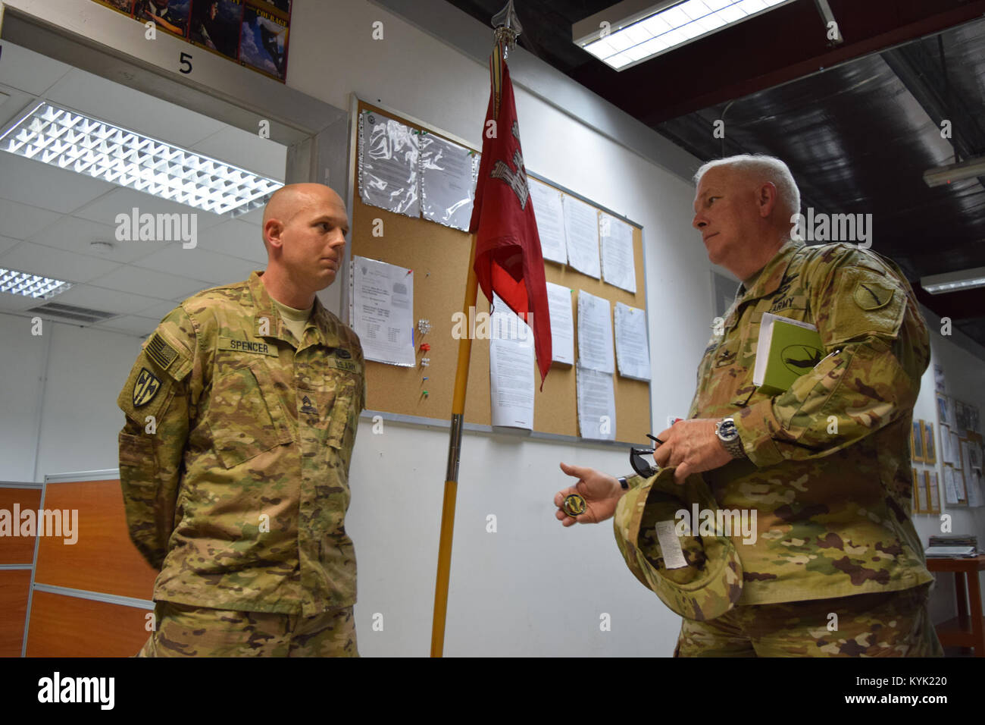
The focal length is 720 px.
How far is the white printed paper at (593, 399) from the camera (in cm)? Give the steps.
Endpoints: (594, 370), (596, 440)
Real span ≈ 31.4 cm
Apparent span = √((596 - 594)² + (440 - 370)²) = 70 px
Depth = focal length · real span / apparent span = 720 · 31.4 / 70 = 323.0 cm
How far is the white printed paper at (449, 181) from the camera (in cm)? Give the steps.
Endpoints: (449, 140), (440, 224)
Real span ≈ 31.4 cm
Apparent span = √((449 - 440)² + (224 - 140)²) = 84 px
Depth = focal length · real span / apparent span = 720 · 31.4 / 84 = 269.1 cm
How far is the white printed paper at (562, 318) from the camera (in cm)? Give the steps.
Endpoints: (559, 285), (565, 364)
Real span ≈ 34.0 cm
Apparent span = √((565 - 559)² + (364 - 285)²) = 79 px
Depth = focal length · real span / apparent span = 720 · 34.0 / 79 = 309.9 cm
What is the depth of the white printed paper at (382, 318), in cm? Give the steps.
Endpoints: (381, 261), (384, 364)
Real span ≈ 33.6 cm
Apparent span = √((384 - 381)² + (364 - 261)²) = 103 px
Depth = focal length · real span / apparent span = 720 · 33.6 / 103 = 234.9 cm
